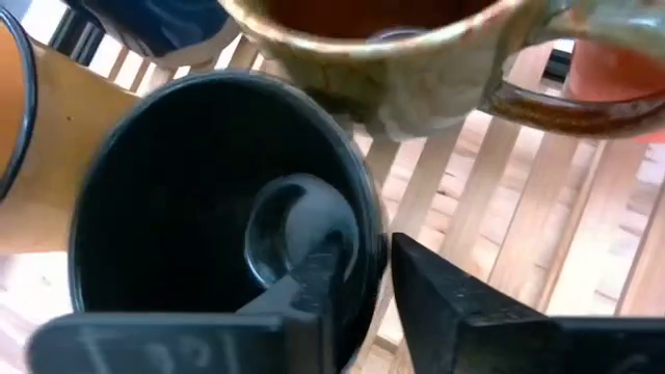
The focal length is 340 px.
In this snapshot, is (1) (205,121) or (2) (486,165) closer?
(1) (205,121)

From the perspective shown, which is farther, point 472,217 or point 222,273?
point 472,217

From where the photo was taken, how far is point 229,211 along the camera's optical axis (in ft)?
0.567

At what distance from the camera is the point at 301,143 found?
0.150 m

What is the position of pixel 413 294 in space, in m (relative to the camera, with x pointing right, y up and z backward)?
(0.019, -0.026, -0.082)

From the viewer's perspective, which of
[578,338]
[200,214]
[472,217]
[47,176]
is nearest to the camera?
[578,338]

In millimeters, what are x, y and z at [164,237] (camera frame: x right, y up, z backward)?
(-79, -22, -155)

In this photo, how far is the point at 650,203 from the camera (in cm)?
17.0

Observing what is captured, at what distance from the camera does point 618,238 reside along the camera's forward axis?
0.562 feet

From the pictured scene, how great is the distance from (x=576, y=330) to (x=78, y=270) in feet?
0.471

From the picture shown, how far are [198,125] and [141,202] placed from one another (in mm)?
42

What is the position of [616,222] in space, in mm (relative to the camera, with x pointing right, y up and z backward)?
(146, -18, -173)

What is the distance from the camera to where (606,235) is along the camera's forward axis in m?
0.173

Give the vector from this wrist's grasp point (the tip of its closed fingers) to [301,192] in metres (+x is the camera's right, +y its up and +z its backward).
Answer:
(-0.027, 0.017, -0.064)

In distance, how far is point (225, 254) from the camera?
170mm

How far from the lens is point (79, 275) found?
11.8 cm

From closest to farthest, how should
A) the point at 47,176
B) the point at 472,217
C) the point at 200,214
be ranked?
1. the point at 47,176
2. the point at 200,214
3. the point at 472,217

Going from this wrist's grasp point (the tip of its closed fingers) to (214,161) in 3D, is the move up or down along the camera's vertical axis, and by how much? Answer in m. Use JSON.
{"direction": "up", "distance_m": 0.031}

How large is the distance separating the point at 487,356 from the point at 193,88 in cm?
12.2

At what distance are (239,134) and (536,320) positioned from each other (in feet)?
0.443

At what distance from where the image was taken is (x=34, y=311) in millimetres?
421

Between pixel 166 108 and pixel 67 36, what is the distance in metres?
0.504

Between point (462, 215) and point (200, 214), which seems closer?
point (200, 214)

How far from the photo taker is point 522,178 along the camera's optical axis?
7.62 inches

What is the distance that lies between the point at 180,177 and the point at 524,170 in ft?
0.605

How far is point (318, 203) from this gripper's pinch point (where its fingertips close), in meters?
0.064

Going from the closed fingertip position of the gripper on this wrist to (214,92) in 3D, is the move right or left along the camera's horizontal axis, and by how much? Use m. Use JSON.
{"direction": "left", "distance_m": 0.056}
